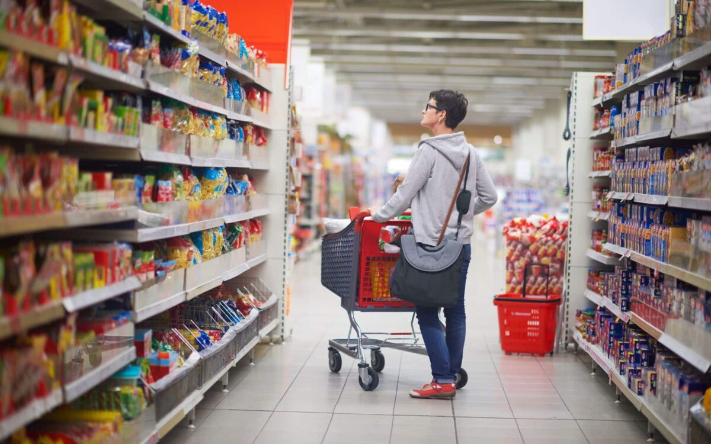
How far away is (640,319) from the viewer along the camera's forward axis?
4.16 metres

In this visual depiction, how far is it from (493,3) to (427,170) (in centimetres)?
1037

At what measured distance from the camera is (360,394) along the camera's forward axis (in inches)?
187

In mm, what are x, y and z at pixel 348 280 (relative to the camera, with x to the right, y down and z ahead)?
(-46, 364, 4891)

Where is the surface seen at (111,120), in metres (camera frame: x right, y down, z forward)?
(-0.94, -0.39, 3.04)

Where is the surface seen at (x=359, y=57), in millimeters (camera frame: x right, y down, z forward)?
(99, -4222, 20281)

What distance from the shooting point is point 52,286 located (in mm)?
2600

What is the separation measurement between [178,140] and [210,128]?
2.31 feet

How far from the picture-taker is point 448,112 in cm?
464

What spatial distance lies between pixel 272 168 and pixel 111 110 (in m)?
3.10

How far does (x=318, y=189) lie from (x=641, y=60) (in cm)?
1100

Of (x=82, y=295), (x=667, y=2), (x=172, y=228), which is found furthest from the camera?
(x=667, y=2)

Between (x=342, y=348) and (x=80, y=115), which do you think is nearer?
(x=80, y=115)

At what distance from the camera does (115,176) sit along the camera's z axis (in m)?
3.65

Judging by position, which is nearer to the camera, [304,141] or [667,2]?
[667,2]

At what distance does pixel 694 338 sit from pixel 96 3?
2.78 m

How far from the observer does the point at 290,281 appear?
35.8 ft

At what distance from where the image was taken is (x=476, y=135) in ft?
142

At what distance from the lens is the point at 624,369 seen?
4.44 m

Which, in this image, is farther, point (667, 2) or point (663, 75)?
point (667, 2)

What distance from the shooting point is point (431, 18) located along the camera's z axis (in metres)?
14.5

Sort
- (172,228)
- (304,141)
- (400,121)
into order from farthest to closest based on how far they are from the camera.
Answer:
(400,121) → (304,141) → (172,228)

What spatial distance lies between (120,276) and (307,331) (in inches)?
156
